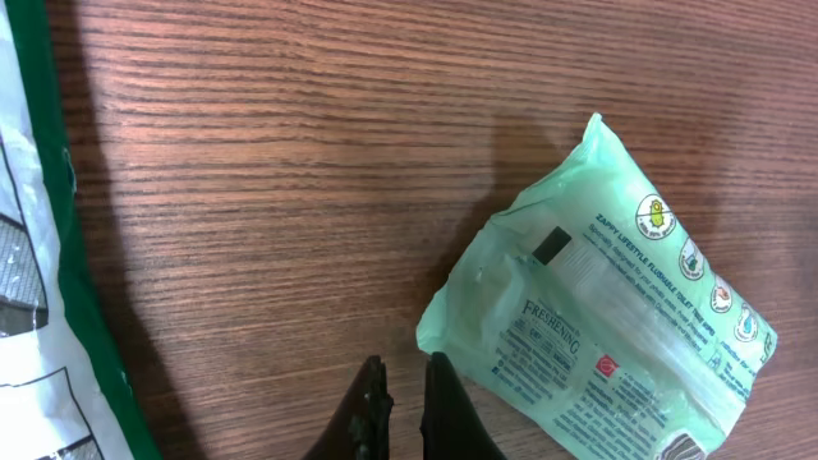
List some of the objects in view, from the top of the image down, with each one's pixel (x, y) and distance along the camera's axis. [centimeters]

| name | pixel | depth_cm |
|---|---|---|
| light green plastic packet | [584, 303] | 11.4 |
| white and green bag | [65, 392] | 8.0 |

